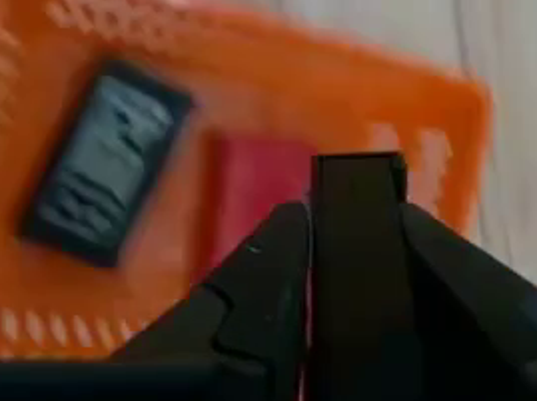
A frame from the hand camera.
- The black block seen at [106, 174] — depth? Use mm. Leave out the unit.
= 202
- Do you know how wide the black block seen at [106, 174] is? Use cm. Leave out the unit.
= 3.2
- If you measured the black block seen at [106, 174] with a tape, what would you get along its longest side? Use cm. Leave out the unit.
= 5.9
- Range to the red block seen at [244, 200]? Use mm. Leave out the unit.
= 216
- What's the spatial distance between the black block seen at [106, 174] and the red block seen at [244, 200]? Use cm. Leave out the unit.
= 4.6
